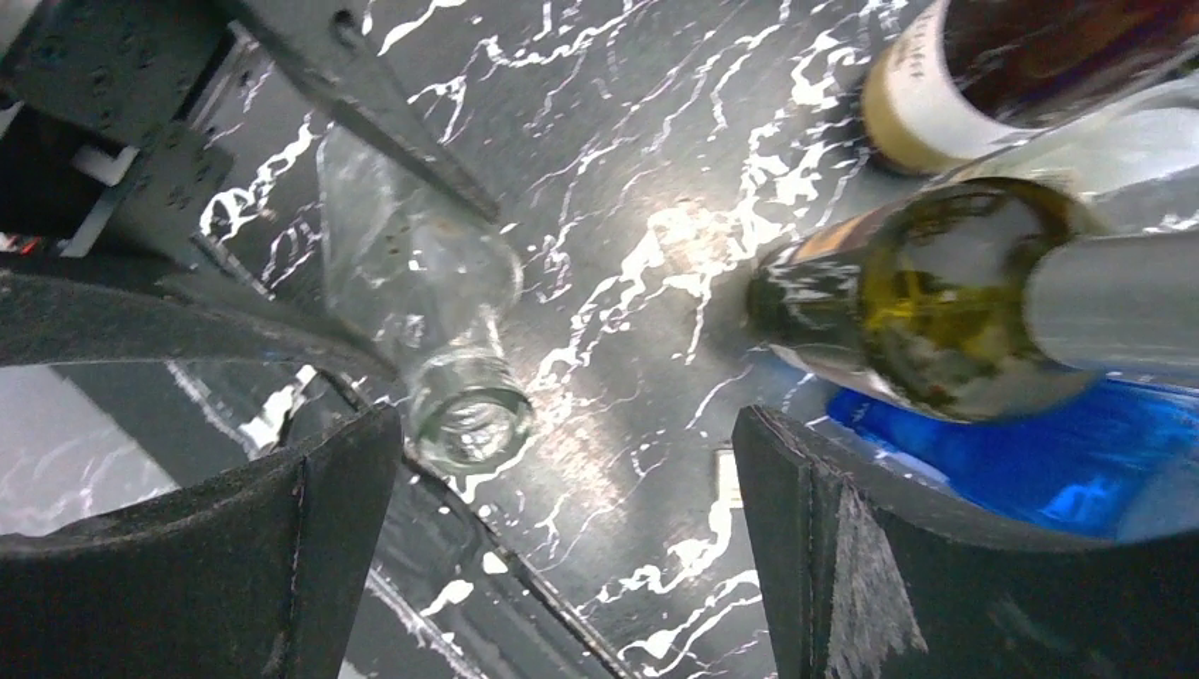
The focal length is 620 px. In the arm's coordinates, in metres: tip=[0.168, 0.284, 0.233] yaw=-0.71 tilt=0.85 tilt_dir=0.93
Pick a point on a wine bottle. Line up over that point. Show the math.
Wine bottle: at (955, 303)
Where the gripper would land: (611, 365)
Error right in the image ≈ 0.101 m
Error up in the image ≈ 0.029 m
Image right, in the arm's axes = (cos(yaw), sin(yaw)) = (cos(-0.71), sin(-0.71)) = (0.758, -0.652)
Image up, in the arm's axes = (-sin(yaw), cos(yaw)) = (0.652, 0.758)
Move = error right × image right + error up × image up = 0.101 × (0.758, -0.652) + 0.029 × (0.652, 0.758) = (0.095, -0.044) m
New position = tip + move = (0.168, 0.284) + (0.095, -0.044) = (0.263, 0.240) m
Length of the move = √(0.095² + (-0.044)²) = 0.105 m
Lined up before the move (within 0.02 m)? 0.105 ≥ 0.02, so no
